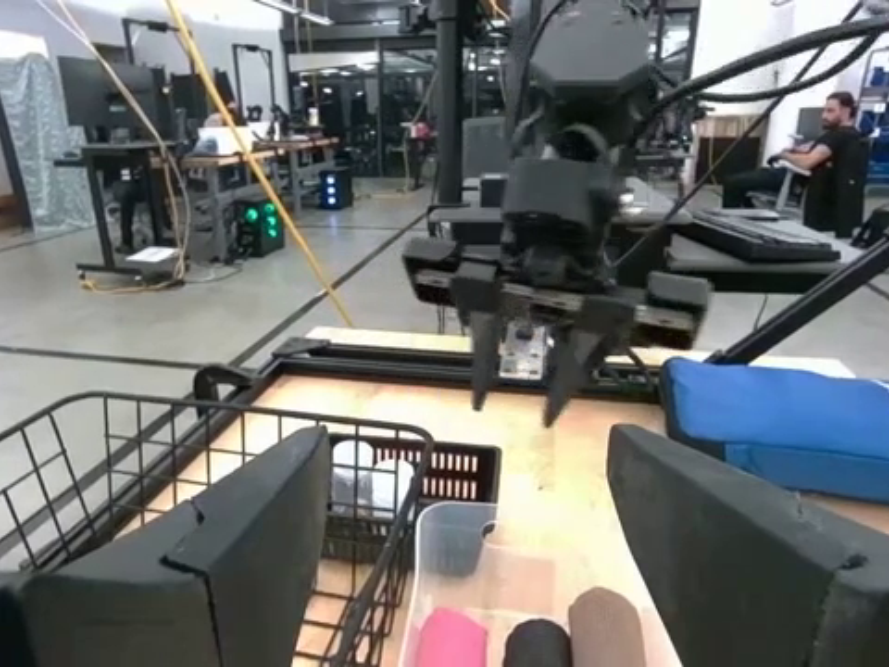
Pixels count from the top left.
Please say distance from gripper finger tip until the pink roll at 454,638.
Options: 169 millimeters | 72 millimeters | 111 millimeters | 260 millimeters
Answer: 260 millimeters
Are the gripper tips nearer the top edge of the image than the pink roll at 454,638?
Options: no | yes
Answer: yes
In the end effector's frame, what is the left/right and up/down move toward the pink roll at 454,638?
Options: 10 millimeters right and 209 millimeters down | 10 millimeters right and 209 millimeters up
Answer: 10 millimeters right and 209 millimeters down
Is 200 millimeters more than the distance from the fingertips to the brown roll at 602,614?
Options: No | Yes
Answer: No
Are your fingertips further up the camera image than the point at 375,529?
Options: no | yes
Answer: yes
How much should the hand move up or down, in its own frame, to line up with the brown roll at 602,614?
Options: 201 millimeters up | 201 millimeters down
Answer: 201 millimeters down
